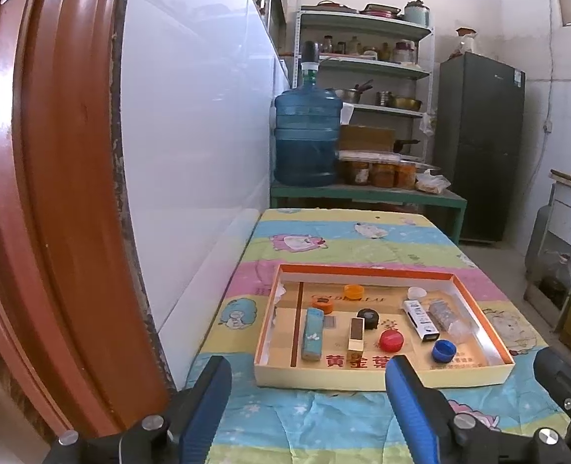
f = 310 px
Is the spot at pixel [436, 170] further away from the camera than the spot at pixel [224, 229]?
yes
How far does the camera sit from the spot at pixel [486, 157]?
185.2 cm
Compare the depth of the spot at pixel [197, 179] and the spot at pixel [567, 324]; which is closer to the camera?
the spot at pixel [197, 179]
How far is the spot at pixel [486, 157] located from the spot at pixel [567, 324]?
135.1 cm
Give the depth of the spot at pixel [570, 301] relative to the camera.
94.0 cm
